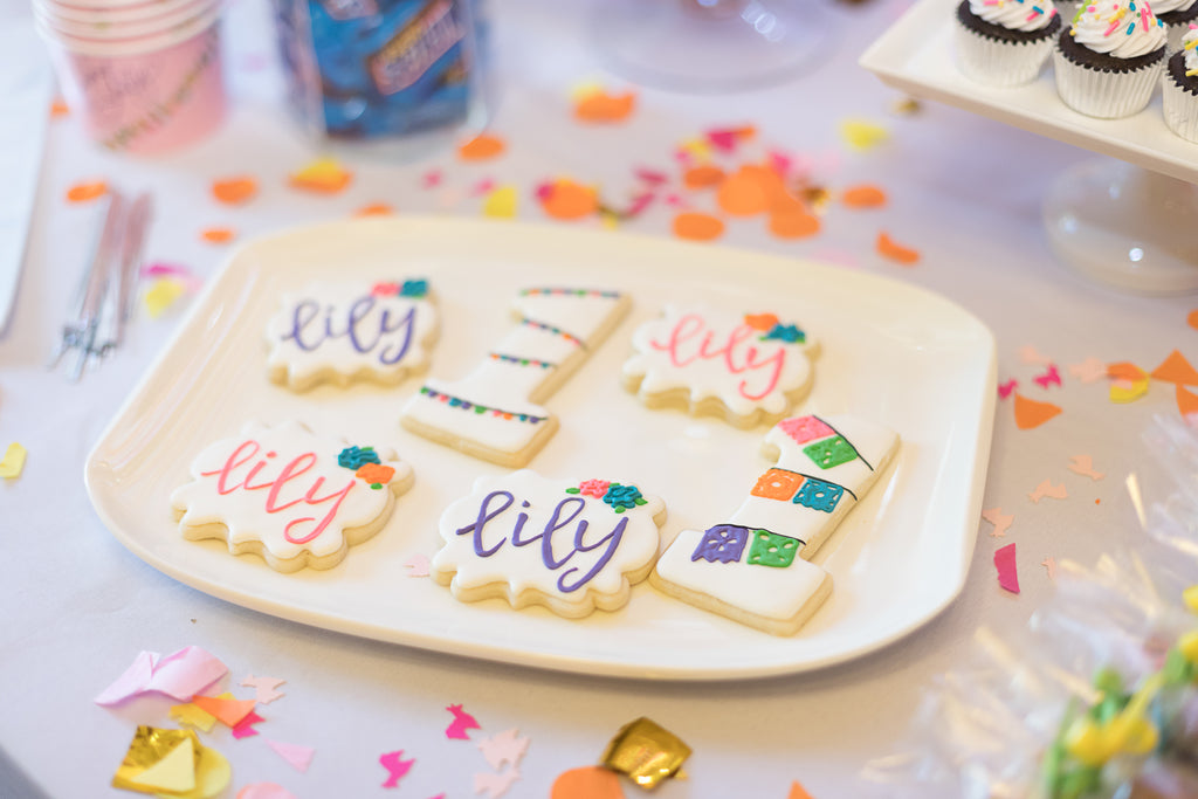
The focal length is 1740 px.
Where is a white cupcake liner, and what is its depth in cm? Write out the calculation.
Position in the image: (1104, 88)
Edge pixels: (1057, 83), (1154, 90)
Size in pixels = sqrt((1154 - 1057)**2 + (90 - 83)**2) = 97 px
Physical size ~ 3.9 cm
Distance = focal length * physical size / size in pixels = 1740 * 3.9 / 97 = 70.0 cm
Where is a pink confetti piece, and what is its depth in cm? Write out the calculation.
Position in the image: (165, 676)
Edge pixels: (96, 697), (222, 663)
Size in pixels = sqrt((222 - 96)**2 + (697 - 663)**2) = 131 px
Physical size ~ 4.9 cm
Distance = focal length * physical size / size in pixels = 1740 * 4.9 / 131 = 65.1 cm
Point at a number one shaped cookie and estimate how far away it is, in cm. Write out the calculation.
Position in the image: (779, 527)
Edge pixels: (709, 610), (869, 422)
Size in pixels = sqrt((869 - 709)**2 + (610 - 422)**2) = 247 px
Physical size ~ 9.4 cm
Distance = focal length * physical size / size in pixels = 1740 * 9.4 / 247 = 66.2 cm
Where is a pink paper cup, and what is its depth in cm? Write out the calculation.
Position in the image: (144, 87)
Edge pixels: (62, 84), (222, 89)
Size in pixels = sqrt((222 - 62)**2 + (89 - 84)**2) = 160 px
Physical size ~ 8.1 cm
Distance = focal length * physical size / size in pixels = 1740 * 8.1 / 160 = 88.1 cm
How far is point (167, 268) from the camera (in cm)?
83.6
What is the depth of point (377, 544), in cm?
68.4
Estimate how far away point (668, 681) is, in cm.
64.3
